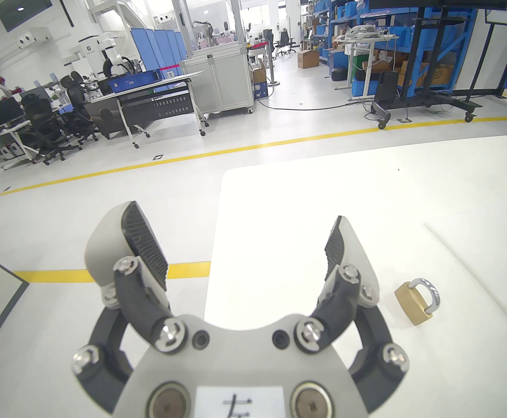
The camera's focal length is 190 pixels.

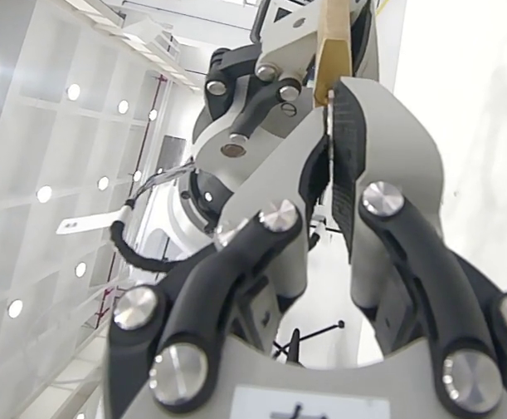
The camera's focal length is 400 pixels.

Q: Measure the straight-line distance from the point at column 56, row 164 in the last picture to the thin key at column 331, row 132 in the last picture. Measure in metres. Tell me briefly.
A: Close to 5.29 metres.
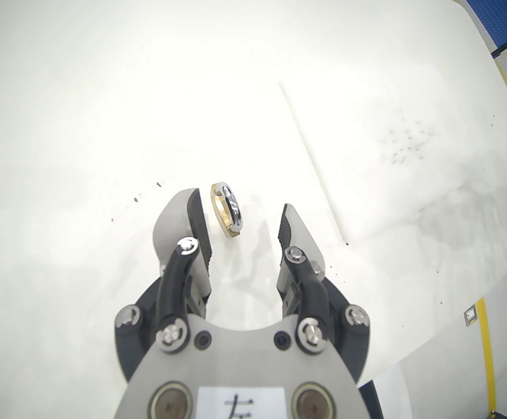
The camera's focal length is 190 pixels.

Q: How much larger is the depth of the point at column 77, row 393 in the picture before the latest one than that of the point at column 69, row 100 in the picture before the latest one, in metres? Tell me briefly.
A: Roughly 0.73 metres.
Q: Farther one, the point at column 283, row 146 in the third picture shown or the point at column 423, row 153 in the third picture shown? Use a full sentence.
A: The more distant is the point at column 423, row 153 in the third picture shown.
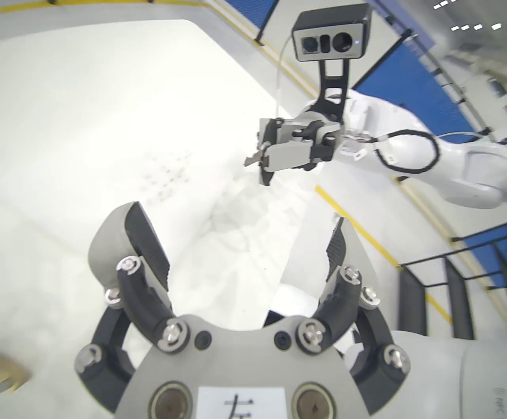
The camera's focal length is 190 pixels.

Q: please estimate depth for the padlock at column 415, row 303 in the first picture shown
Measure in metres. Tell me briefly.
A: Depth: 0.21 metres.
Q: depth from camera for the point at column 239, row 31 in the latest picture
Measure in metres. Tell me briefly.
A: It's 2.28 metres away.
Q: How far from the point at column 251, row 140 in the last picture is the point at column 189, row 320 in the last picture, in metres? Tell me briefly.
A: ~0.42 metres
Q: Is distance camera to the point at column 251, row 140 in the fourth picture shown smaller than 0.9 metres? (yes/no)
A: Yes
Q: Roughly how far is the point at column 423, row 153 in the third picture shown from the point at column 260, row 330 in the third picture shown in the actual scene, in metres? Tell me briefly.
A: Looks like 0.32 metres.
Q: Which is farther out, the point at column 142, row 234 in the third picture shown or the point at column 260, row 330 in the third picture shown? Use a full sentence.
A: It would be the point at column 142, row 234 in the third picture shown.
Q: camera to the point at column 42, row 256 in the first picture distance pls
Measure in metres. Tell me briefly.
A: Roughly 1.45 metres from the viewpoint.
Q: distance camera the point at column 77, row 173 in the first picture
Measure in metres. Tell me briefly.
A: It's roughly 2.54 metres from the lens.
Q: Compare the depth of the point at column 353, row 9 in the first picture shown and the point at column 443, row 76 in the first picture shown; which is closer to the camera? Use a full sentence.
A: The point at column 443, row 76 in the first picture shown is closer to the camera.
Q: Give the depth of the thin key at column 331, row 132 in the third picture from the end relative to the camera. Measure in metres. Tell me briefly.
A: 0.11 metres.
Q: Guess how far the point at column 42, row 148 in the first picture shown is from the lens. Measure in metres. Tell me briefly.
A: 3.09 metres, roughly.
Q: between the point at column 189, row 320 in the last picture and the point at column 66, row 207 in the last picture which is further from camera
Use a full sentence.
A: The point at column 66, row 207 in the last picture lies farther out.
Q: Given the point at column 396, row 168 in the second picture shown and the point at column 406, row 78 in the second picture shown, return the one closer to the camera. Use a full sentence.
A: I'd say the point at column 396, row 168 in the second picture shown.
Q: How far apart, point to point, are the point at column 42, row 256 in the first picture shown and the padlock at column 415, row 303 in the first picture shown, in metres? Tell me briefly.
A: About 2.27 metres, straight-line.
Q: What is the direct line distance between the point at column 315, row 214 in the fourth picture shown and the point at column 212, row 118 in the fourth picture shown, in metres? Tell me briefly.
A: Best guess: 1.38 metres.
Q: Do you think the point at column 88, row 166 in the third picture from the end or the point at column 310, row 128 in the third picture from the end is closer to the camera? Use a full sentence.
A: The point at column 310, row 128 in the third picture from the end is the nearer one.
